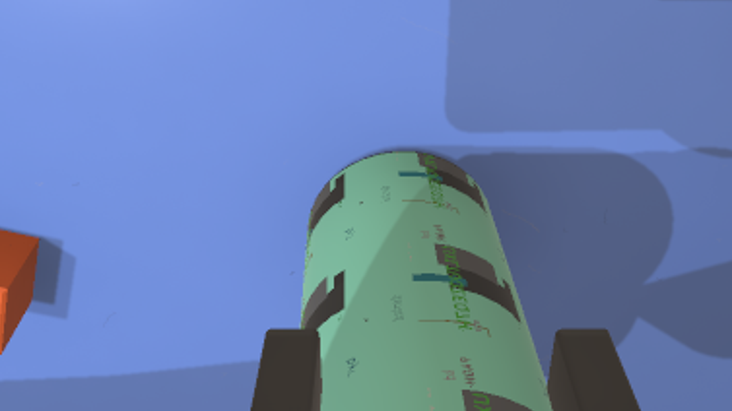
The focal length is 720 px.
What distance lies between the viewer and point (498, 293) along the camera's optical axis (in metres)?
0.19

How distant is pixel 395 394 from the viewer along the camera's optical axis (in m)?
0.15

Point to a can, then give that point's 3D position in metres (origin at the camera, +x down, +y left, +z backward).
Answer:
[422, 344], at (0.031, -0.013, -0.165)

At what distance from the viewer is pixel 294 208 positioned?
0.844ft

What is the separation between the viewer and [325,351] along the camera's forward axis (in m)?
0.18

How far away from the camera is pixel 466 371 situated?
159 millimetres

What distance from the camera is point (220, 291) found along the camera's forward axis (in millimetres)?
277

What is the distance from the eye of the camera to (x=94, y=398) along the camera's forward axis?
306 mm

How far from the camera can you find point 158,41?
0.22m
